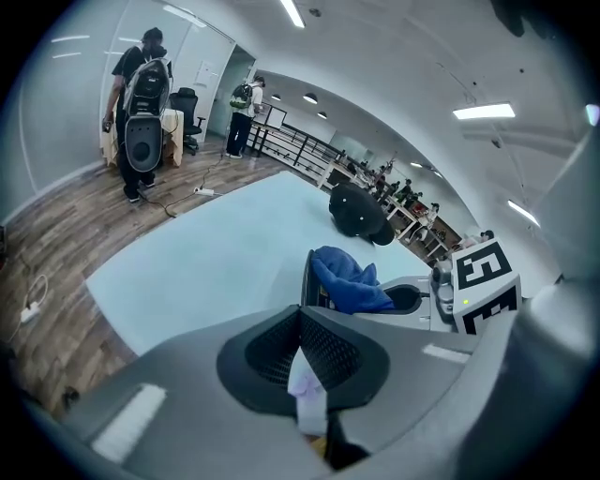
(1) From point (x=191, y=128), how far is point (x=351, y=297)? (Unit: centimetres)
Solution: 298.4 cm
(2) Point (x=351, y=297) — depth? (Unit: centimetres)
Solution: 17.7 cm
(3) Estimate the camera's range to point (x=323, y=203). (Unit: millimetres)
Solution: 579 mm
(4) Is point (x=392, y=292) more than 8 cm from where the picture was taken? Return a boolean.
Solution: True
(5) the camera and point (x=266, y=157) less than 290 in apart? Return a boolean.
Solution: True
